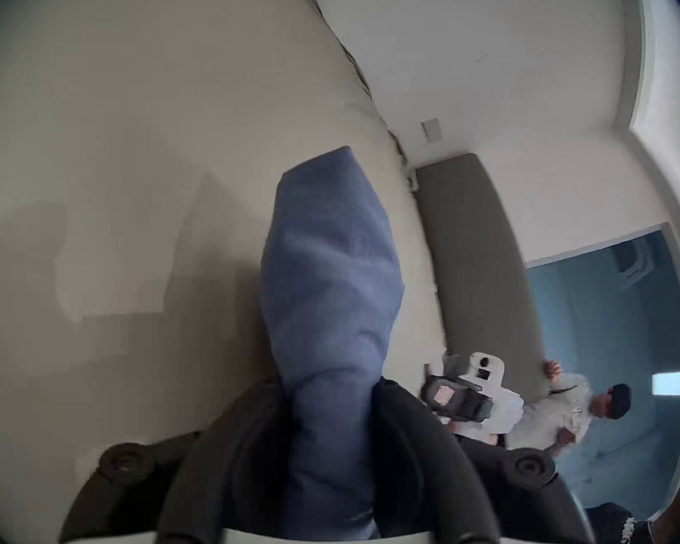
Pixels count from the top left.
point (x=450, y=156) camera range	1427 millimeters
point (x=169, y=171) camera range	124 millimeters
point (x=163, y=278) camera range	114 millimeters
